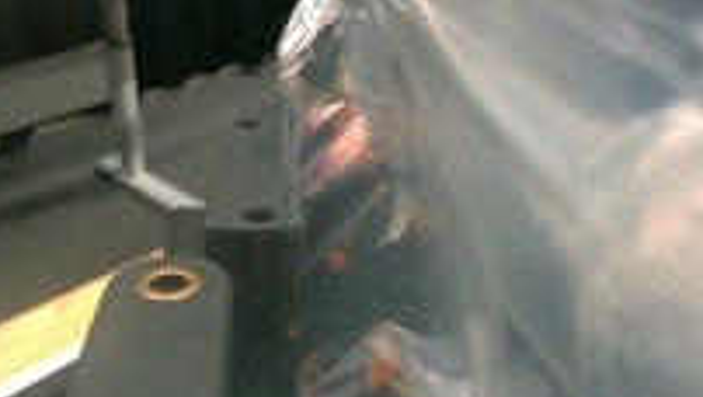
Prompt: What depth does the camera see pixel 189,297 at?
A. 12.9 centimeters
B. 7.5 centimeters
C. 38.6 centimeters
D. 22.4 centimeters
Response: B.

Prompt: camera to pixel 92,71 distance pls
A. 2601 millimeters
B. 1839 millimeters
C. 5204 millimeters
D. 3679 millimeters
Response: B.

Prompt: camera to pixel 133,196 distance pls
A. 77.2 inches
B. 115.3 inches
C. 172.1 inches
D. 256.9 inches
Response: A.

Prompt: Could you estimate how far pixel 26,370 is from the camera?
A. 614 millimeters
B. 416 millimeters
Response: B.

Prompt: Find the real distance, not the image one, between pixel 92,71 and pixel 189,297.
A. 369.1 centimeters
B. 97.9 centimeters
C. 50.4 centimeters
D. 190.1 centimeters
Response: D.

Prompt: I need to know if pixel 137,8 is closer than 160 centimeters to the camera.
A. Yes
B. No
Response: B.

